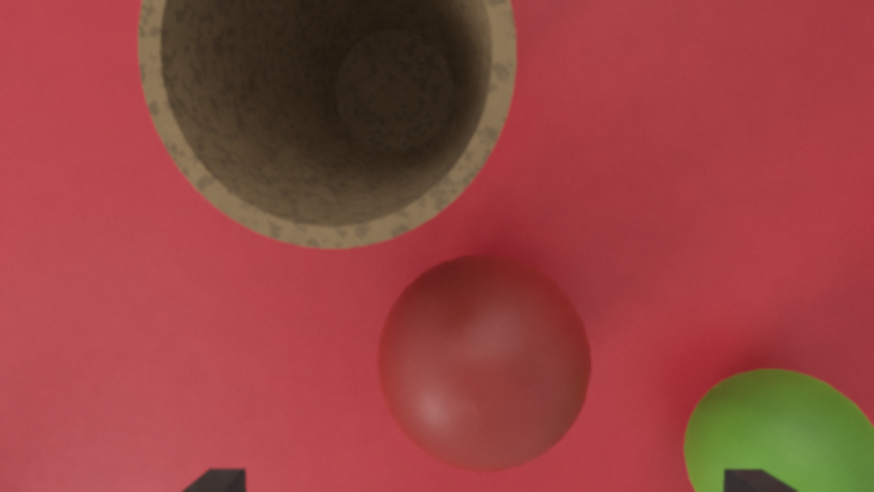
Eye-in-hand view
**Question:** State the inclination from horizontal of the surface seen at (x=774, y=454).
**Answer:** about 38 degrees

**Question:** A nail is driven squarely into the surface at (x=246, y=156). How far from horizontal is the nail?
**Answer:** about 4 degrees

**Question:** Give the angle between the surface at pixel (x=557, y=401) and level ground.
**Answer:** about 37 degrees

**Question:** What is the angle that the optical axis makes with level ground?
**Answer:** about 79 degrees

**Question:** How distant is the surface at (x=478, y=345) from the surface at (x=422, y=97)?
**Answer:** about 92 mm

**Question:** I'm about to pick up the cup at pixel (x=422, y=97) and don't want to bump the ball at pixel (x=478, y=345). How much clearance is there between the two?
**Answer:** about 25 mm

